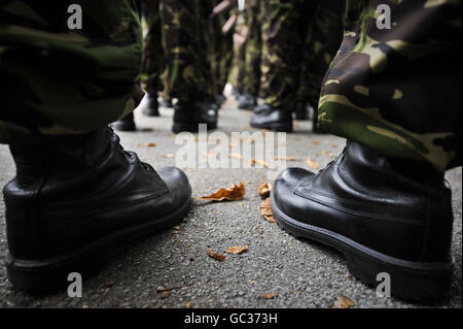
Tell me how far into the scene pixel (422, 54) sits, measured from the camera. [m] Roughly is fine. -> about 0.42 meters
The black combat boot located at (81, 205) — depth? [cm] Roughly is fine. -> about 48 centimeters
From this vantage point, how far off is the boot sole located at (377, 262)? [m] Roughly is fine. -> about 0.47 meters
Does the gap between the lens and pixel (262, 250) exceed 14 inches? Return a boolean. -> true
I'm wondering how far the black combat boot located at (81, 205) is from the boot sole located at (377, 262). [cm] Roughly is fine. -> about 39 centimeters
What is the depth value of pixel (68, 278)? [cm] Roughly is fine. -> about 46 centimeters
